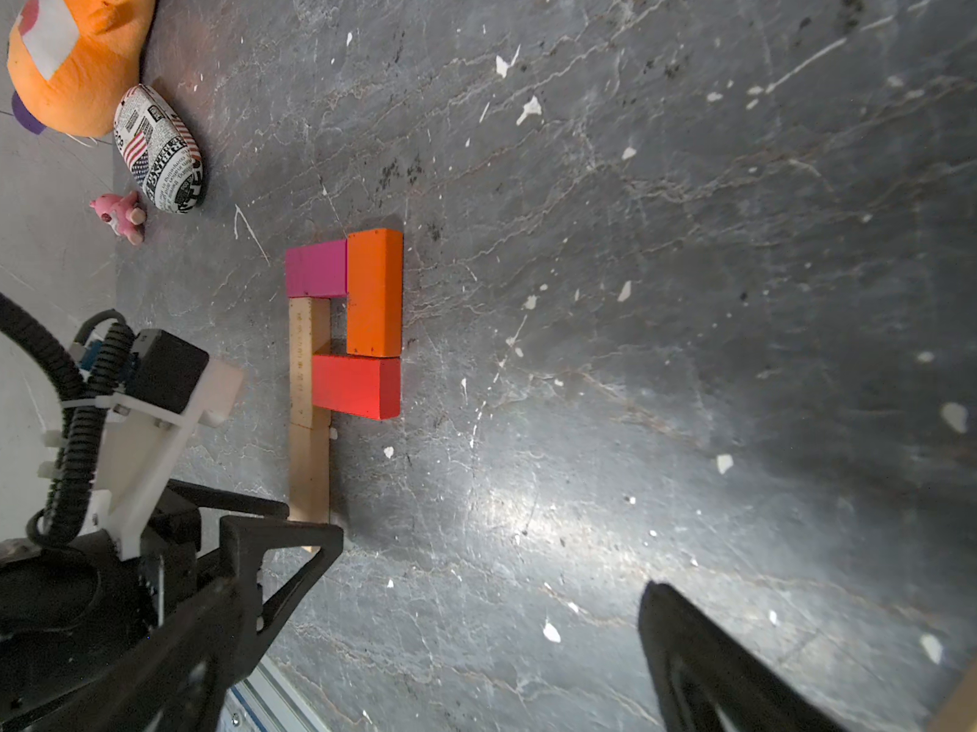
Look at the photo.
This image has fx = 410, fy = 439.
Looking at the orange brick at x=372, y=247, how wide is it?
About 2.9 cm across.
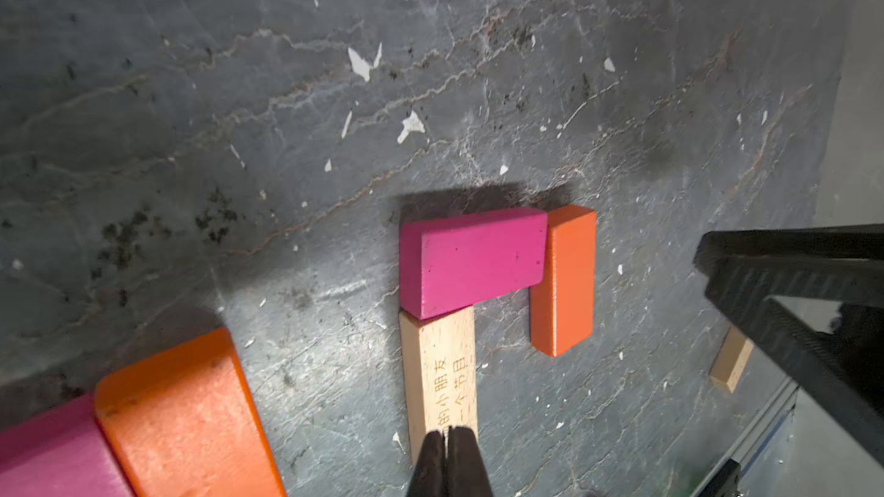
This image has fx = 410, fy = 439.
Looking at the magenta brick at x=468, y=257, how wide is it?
About 3.1 cm across.
